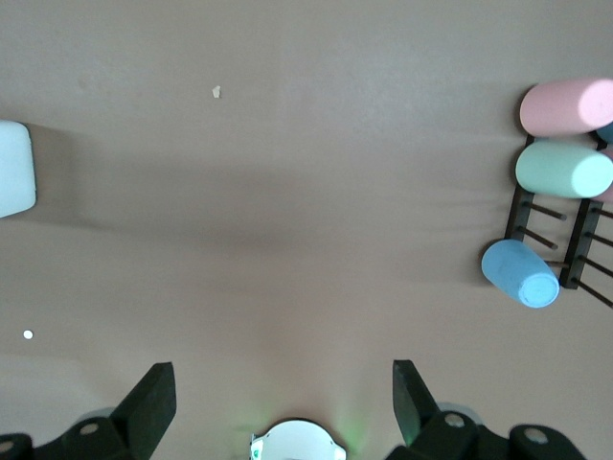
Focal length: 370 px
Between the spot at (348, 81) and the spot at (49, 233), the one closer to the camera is the spot at (348, 81).
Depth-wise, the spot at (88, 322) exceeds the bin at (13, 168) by 126 millimetres.
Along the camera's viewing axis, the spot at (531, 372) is 671 millimetres out.
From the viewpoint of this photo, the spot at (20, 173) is 573 millimetres away.
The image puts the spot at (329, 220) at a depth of 612 millimetres.
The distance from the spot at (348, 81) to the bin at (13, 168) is 523 millimetres.
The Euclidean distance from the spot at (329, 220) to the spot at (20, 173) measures 491 millimetres.
